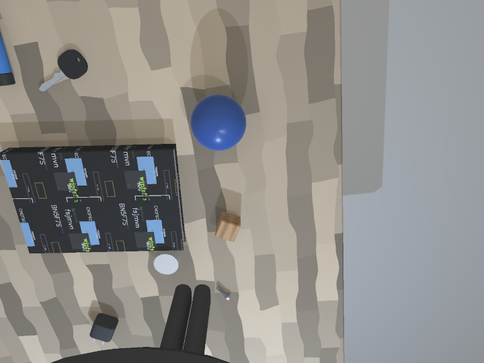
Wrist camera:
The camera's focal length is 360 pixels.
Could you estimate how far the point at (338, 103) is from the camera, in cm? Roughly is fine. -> 38cm.
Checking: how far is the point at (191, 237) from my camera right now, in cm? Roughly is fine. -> 45cm.
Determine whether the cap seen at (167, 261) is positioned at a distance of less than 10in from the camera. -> No.
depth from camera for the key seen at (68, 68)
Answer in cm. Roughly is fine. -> 37cm.
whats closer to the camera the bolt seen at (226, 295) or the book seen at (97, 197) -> The book.
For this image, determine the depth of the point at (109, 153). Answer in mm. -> 386mm.
